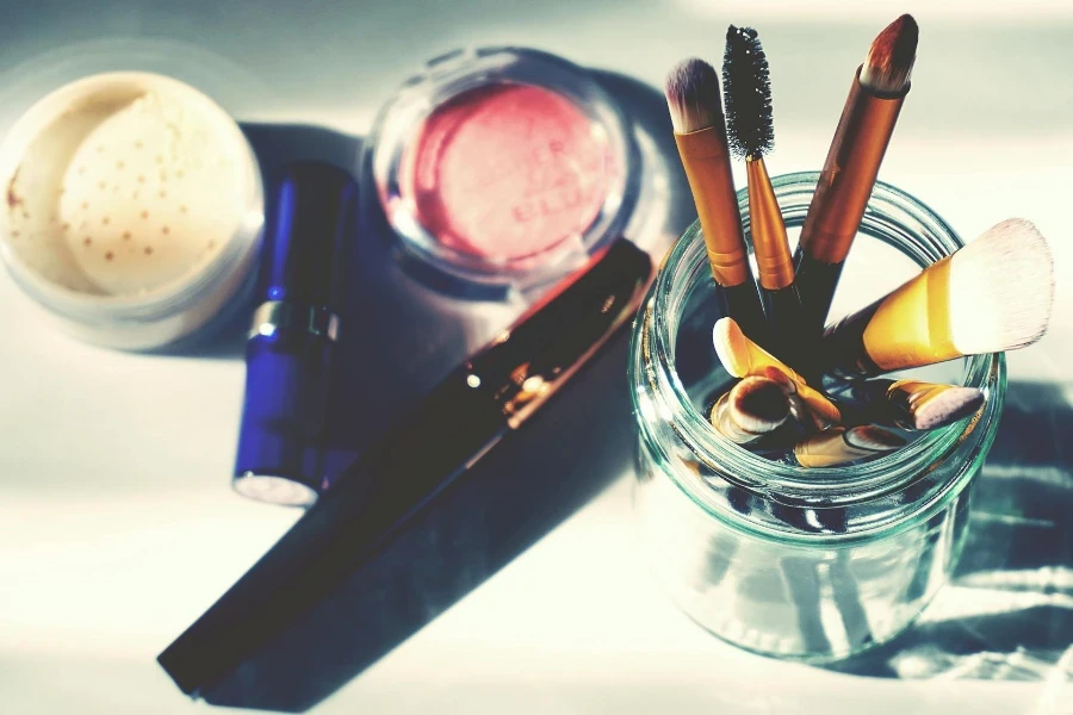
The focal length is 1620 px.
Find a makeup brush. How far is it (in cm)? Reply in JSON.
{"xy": [761, 192], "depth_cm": 28.6}
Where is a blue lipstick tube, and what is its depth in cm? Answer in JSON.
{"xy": [295, 334], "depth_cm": 37.4}
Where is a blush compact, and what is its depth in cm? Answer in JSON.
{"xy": [504, 167], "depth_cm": 40.5}
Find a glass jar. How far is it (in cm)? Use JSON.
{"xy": [787, 513], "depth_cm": 30.3}
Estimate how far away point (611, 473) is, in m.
0.387
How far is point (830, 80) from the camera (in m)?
0.411
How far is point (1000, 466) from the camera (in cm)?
37.9
